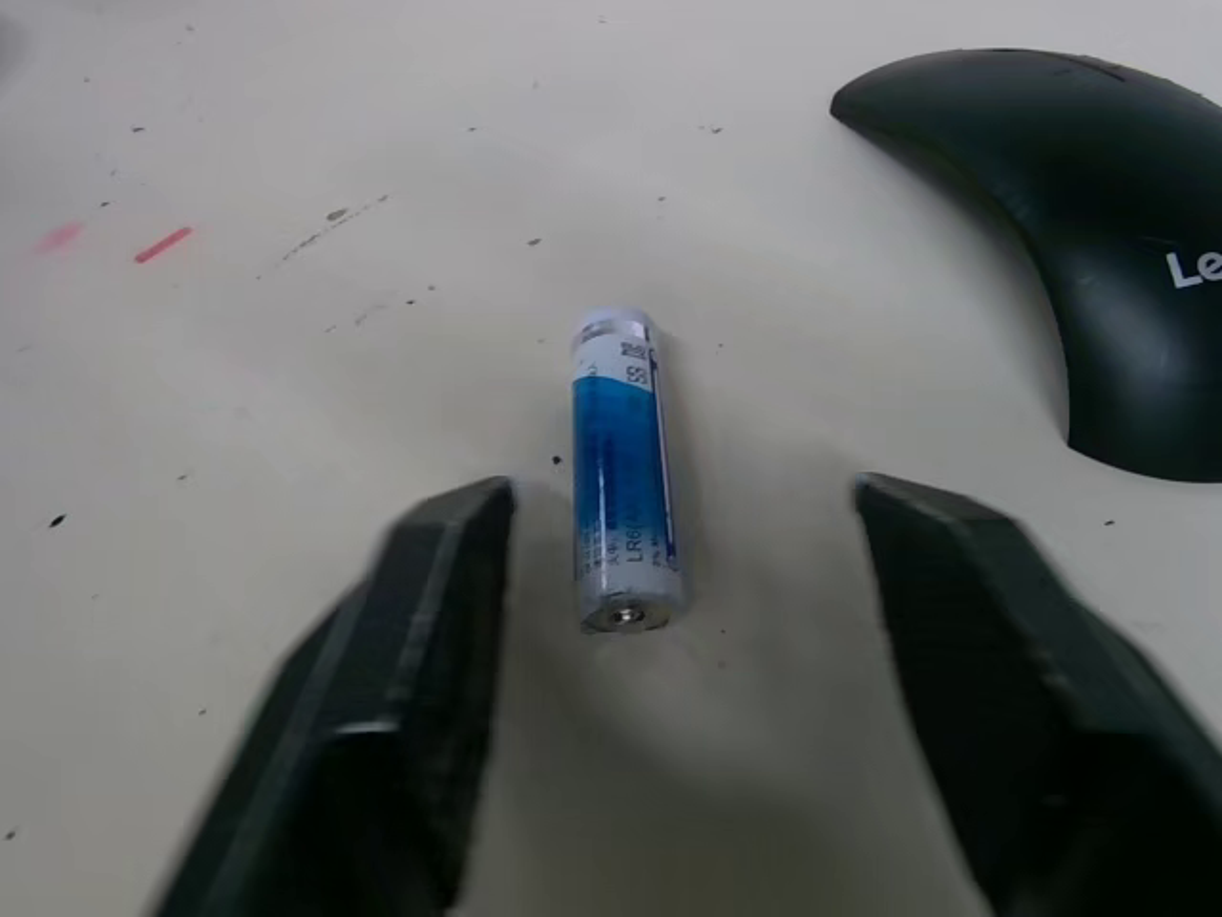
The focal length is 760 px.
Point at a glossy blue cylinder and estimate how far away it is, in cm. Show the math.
Position in the image: (625, 493)
Edges: (573, 476), (668, 466)
Apparent size = sqrt((668 - 573)**2 + (476 - 466)**2) = 96 px
Real size ~ 1.3 cm
Depth = focal length * real size / apparent size = 760 * 1.3 / 96 = 10.3 cm
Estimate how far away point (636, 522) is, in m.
0.096
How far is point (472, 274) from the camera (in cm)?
14.1
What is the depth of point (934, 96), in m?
0.149
